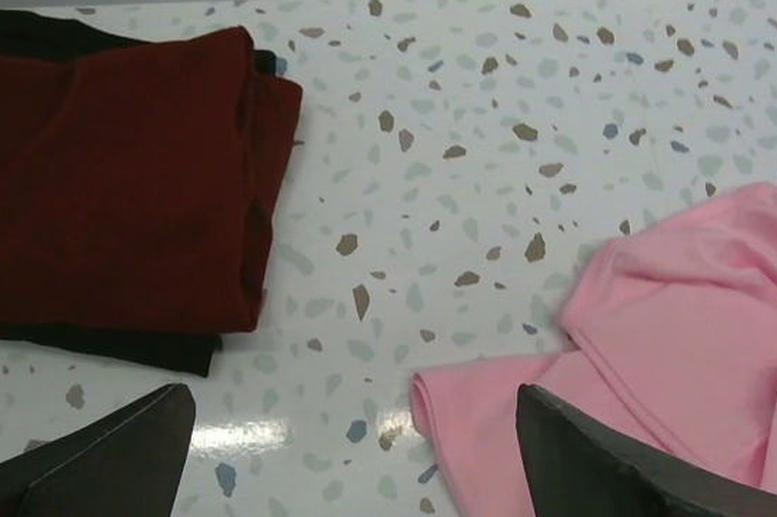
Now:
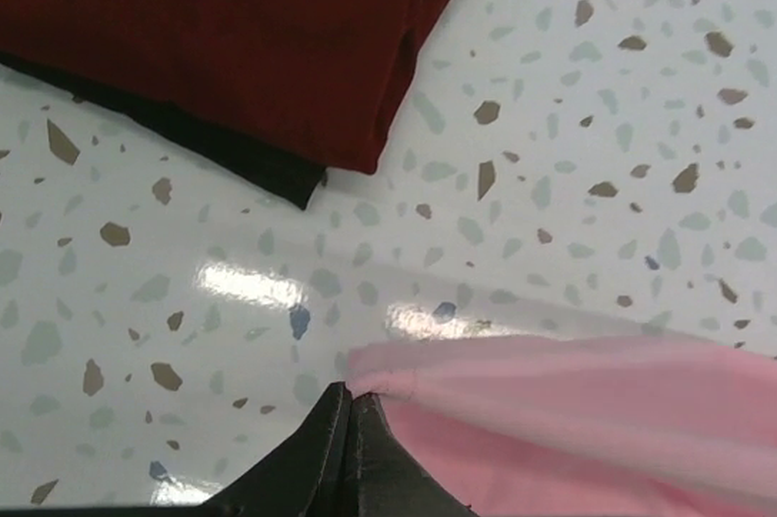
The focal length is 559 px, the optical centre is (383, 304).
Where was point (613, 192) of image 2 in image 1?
[476, 278]
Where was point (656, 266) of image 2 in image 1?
[534, 330]
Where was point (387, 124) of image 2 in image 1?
[259, 282]
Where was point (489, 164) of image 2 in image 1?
[361, 288]
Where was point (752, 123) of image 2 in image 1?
[575, 186]
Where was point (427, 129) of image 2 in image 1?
[299, 273]
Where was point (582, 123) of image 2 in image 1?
[431, 229]
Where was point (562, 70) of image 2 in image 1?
[401, 191]
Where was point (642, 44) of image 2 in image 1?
[462, 151]
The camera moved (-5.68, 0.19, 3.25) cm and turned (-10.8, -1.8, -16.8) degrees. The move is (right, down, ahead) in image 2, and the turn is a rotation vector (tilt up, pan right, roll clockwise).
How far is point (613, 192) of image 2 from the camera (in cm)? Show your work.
In image 1: (476, 278)
Lens distortion: small
Corrected for the turn = (476, 278) rotated by (10.8, 1.8, 16.8) degrees = (516, 203)
Shift in x = 516 - 613 = -97 px
Pixels from centre = 516 - 383 = 133 px
Depth = (focal length * move right - pixels from centre * move ahead) / shift = (559 * (-5.68) - 133 * 3.25) / (-97) = (-3175.12 - 432.25) / (-97) = -3607.37 / (-97) = 37.2 cm
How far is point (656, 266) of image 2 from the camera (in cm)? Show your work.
In image 1: (534, 330)
Lens distortion: small
Corrected for the turn = (534, 330) rotated by (10.8, 1.8, 16.8) degrees = (554, 271)
Shift in x = 554 - 656 = -102 px
Pixels from centre = 554 - 383 = 171 px
Depth = (focal length * move right - pixels from centre * move ahead) / shift = (559 * (-5.68) - 171 * 3.25) / (-102) = (-3175.12 - 555.75) / (-102) = -3730.87 / (-102) = 36.6 cm
